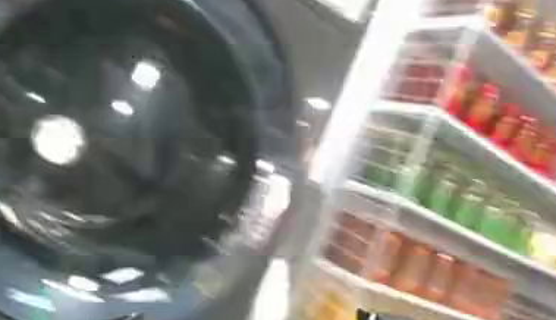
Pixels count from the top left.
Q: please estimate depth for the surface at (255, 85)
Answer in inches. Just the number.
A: 30.8
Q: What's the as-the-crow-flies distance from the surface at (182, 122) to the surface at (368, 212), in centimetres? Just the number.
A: 121.4
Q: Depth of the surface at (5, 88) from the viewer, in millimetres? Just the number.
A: 637
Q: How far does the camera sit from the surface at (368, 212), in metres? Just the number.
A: 1.872
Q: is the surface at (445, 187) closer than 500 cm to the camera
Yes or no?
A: Yes.
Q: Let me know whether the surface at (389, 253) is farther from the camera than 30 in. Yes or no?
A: Yes.
